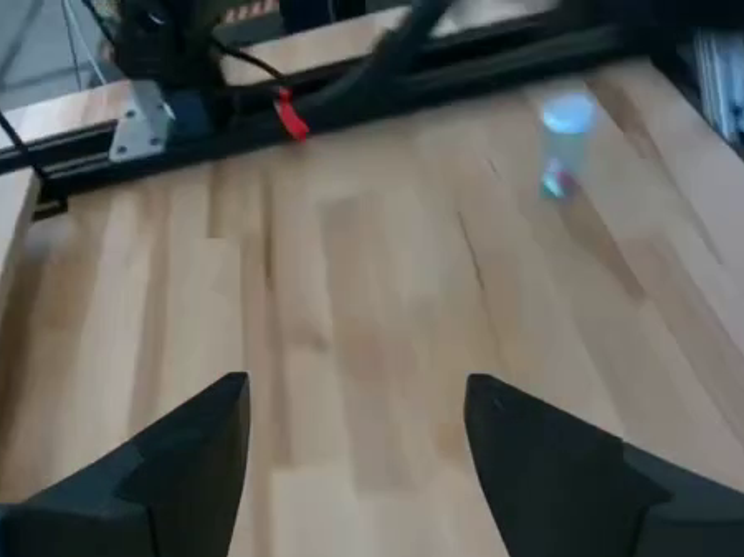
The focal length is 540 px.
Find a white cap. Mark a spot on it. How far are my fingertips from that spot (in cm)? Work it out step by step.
Where the fingertips would meet: pixel (360, 396), depth ~ 11.0 cm
White cap: pixel (567, 109), depth ~ 33.1 cm
Ahead = object depth - fingertip depth = 33.1 - 11.0 = 22.1 cm
Right of the fingertips ~ 15.0 cm
Down from the fingertips ~ -13.9 cm
Straight-line distance = sqrt(ahead**2 + right**2 + down**2) = sqrt(22.1**2 + 15.0**2 + (-13.9)**2) = 30.1 cm
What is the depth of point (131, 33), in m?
0.374
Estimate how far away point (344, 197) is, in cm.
40.1
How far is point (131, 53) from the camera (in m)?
0.384
